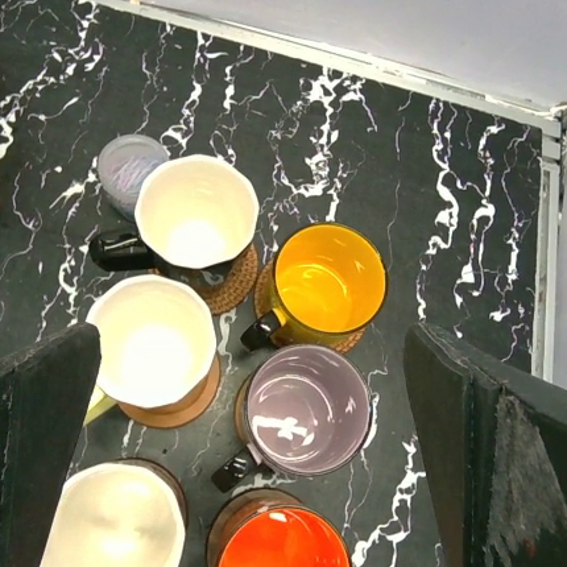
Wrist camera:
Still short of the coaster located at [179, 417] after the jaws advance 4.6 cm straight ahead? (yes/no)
yes
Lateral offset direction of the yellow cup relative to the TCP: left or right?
right
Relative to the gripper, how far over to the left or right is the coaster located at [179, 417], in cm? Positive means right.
-7.1
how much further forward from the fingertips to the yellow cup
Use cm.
20.3
